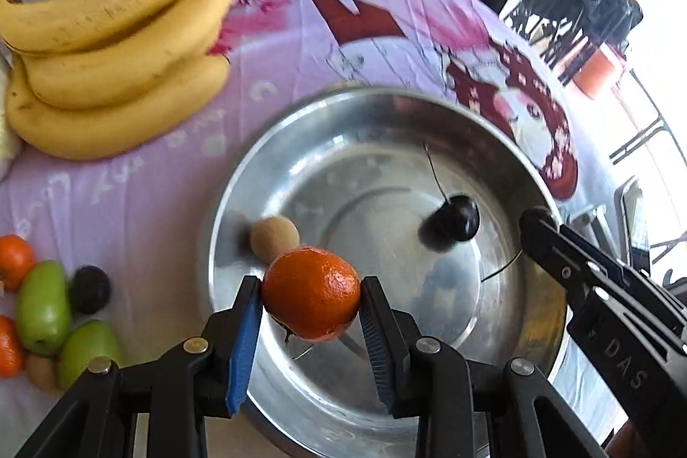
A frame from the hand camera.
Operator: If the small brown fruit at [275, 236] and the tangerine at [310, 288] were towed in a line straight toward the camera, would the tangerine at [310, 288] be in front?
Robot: yes
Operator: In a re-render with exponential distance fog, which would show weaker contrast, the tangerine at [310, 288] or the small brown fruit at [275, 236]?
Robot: the small brown fruit
